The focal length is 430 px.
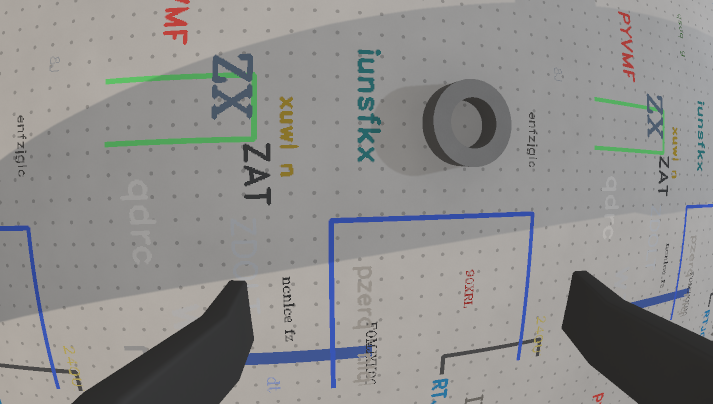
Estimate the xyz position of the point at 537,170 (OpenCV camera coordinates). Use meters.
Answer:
(0.130, -0.023, 0.291)

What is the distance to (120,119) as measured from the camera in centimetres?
22.9

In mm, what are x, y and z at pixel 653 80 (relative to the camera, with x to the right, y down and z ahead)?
(265, -109, 311)

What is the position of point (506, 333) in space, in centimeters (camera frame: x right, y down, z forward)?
(11.3, 9.9, 30.1)

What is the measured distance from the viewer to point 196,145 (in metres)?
0.241

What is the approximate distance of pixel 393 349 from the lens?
28.2 centimetres

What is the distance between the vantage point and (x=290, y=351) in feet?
0.877

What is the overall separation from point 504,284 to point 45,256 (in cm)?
31.6

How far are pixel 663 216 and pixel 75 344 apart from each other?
1.603 ft

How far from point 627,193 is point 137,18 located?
0.388 m

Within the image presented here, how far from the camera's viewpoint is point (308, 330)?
26.8 cm

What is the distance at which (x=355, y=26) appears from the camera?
253 mm

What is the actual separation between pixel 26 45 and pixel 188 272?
18.6 centimetres

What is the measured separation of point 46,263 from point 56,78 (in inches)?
4.65

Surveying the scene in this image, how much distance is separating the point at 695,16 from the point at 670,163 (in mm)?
168

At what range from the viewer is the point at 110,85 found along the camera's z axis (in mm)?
225

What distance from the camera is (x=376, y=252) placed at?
0.892 feet

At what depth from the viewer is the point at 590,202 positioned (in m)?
0.306
